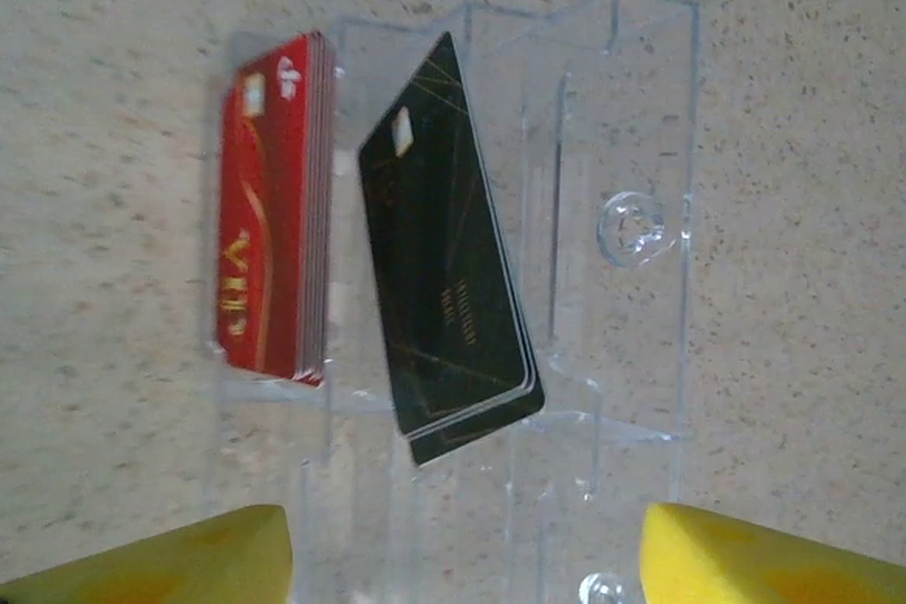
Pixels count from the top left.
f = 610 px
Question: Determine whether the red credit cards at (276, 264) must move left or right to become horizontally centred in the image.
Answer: right

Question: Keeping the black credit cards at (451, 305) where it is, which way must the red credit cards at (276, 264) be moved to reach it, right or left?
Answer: right

